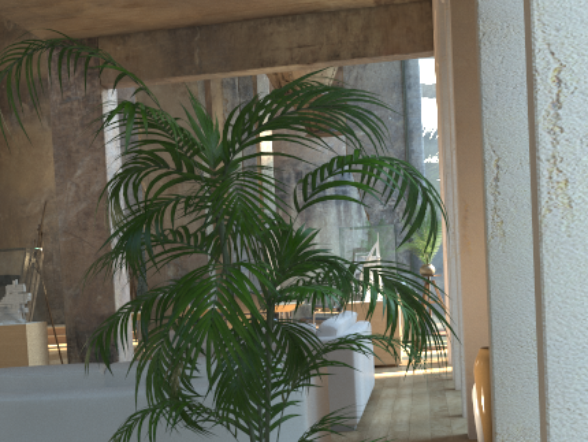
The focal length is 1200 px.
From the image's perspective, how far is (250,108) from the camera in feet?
12.9

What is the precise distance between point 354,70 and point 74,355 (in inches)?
321

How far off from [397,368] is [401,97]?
7677 millimetres

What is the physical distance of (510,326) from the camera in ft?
14.2

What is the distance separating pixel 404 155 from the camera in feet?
64.7

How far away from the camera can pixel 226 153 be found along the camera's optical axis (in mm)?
3755

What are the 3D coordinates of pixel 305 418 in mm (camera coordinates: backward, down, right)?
(-4618, 759, 47)

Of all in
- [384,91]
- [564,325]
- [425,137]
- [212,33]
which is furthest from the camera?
[425,137]

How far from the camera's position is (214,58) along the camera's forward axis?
13.5m

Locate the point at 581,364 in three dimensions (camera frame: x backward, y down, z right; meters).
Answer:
(-2.42, 0.29, 0.56)

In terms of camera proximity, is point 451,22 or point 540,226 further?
point 451,22

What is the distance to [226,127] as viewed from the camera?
3.70 m

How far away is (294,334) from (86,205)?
994 centimetres

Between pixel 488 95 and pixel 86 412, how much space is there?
1934 mm

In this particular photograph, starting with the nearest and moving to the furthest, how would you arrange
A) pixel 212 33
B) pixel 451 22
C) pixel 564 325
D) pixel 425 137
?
pixel 564 325, pixel 451 22, pixel 212 33, pixel 425 137

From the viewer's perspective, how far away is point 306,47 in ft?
44.0

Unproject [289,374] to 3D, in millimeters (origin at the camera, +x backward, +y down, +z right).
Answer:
(-4007, 510, -15)

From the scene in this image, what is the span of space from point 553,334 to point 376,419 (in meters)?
6.14

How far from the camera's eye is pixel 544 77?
96.4 inches

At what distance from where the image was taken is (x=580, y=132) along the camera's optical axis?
2.44 metres

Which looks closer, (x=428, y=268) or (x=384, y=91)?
(x=428, y=268)

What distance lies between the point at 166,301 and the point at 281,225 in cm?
63

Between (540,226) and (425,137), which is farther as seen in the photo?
(425,137)
